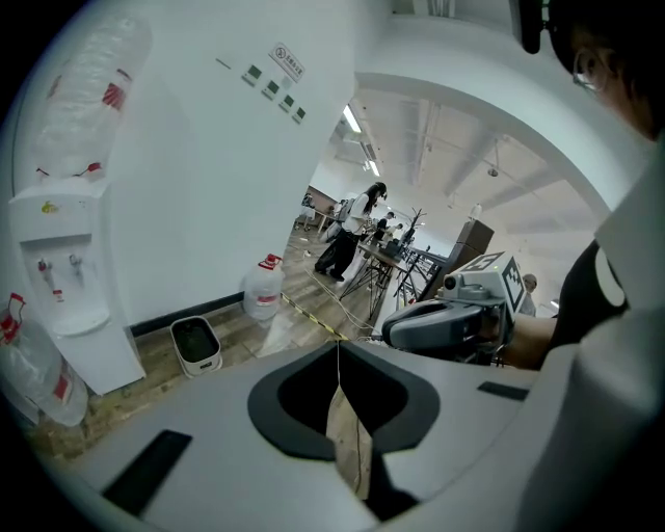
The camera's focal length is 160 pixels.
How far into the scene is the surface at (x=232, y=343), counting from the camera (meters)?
0.879m.
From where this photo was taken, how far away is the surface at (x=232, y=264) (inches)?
Roughly 39.6in from the viewpoint.
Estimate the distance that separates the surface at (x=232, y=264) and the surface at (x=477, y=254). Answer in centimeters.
Roughly 157.6cm.
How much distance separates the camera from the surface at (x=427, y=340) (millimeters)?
Approximately 119mm.
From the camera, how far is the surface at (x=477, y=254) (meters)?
Somewhere near 0.720m.
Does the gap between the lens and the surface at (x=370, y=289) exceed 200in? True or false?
false
